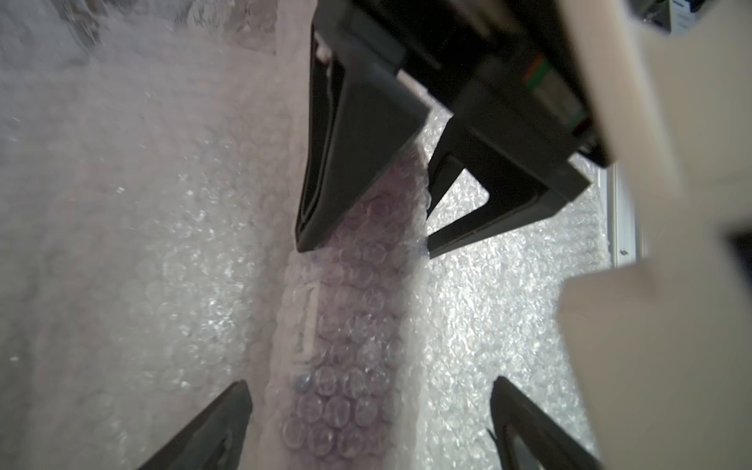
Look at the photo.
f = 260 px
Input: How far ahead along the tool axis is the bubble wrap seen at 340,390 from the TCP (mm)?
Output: 9mm
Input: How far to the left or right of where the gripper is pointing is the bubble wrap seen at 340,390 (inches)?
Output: Left: 0.5in
